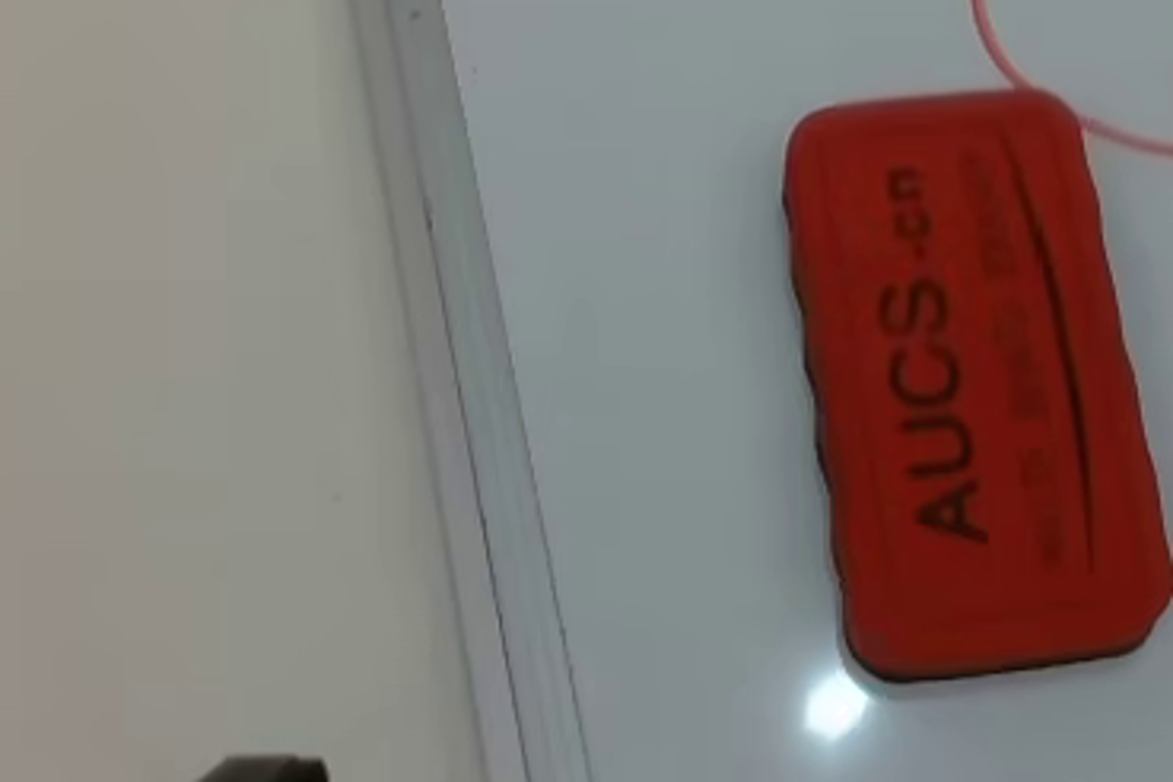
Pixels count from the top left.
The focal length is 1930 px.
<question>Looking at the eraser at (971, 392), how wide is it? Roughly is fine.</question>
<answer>59 mm</answer>
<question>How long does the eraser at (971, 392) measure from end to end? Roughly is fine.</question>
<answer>112 mm</answer>
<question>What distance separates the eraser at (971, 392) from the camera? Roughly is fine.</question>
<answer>351 mm</answer>
